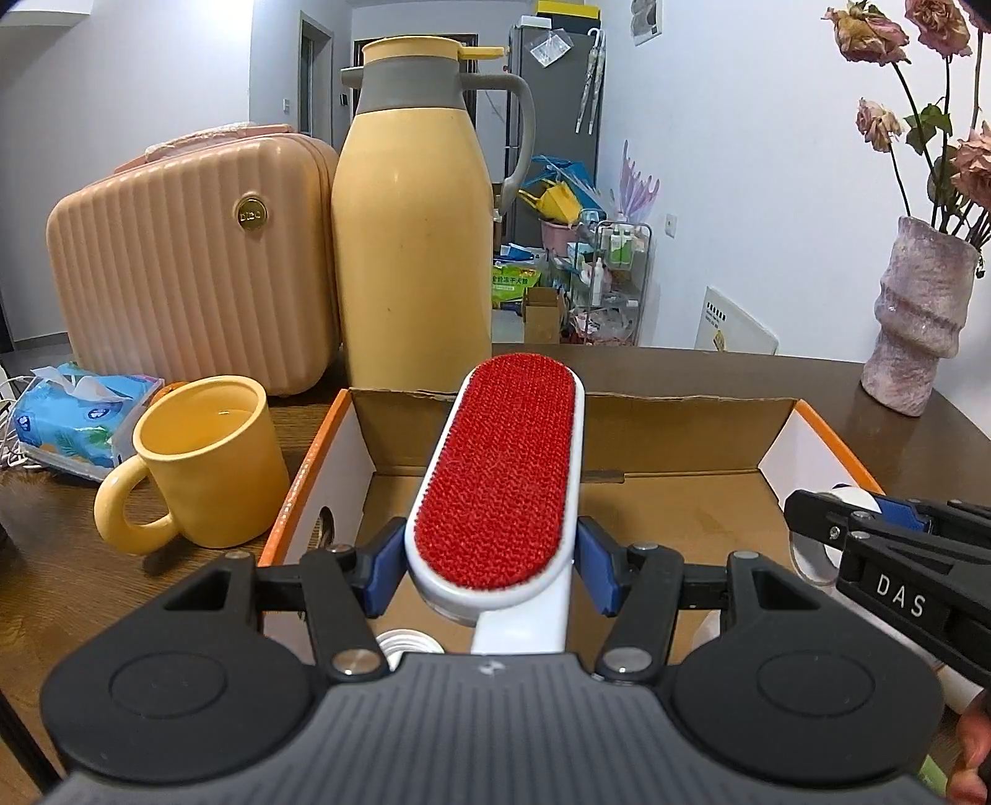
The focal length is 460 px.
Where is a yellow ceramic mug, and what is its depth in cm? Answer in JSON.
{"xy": [201, 462], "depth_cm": 22.0}
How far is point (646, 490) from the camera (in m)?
0.317
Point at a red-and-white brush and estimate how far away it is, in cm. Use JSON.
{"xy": [490, 526], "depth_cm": 13.4}
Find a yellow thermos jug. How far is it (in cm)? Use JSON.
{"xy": [410, 197], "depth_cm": 31.4}
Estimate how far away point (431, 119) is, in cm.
30.0
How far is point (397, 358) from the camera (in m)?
0.380
